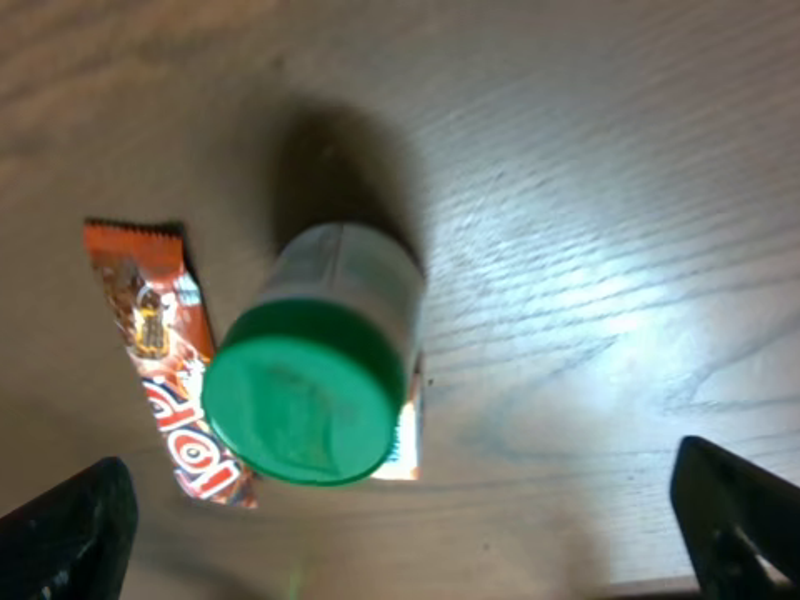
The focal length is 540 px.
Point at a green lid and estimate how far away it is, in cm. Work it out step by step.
Pixel: (302, 399)
Endpoints: (211, 367), (397, 414)
Size in pixels = sqrt((397 - 211)^2 + (414 - 367)^2) = 192 px
Physical size: about 6.1 cm
Depth = focal length * physical size / size in pixels = 540 * 6.1 / 192 = 17.2 cm
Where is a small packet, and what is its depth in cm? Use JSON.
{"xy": [135, 252], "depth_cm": 24.5}
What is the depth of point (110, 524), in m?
0.088
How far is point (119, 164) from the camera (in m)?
0.230
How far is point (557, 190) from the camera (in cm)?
20.7
